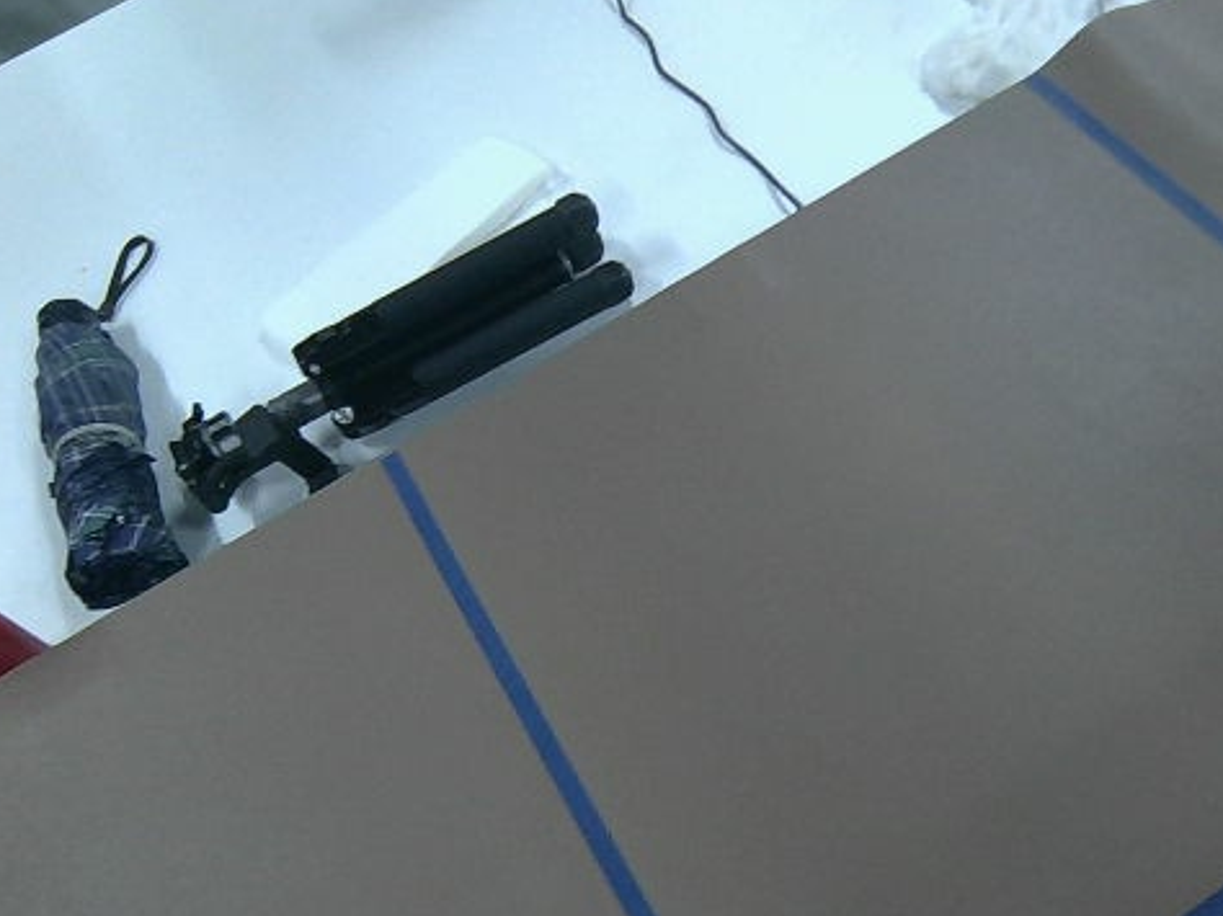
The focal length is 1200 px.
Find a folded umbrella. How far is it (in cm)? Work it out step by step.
Pixel: (101, 476)
Edges: (39, 433), (146, 421)
Size in pixels = sqrt((146 - 39)^2 + (433 - 421)^2) = 108 px
Actual size: about 6.3 cm
Distance = focal length * actual size / size in pixels = 1200 * 6.3 / 108 = 70.0 cm
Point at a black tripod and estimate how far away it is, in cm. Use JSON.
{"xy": [437, 334], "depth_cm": 70.3}
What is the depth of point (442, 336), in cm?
70.5
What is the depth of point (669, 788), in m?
0.50
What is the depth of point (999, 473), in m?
0.55
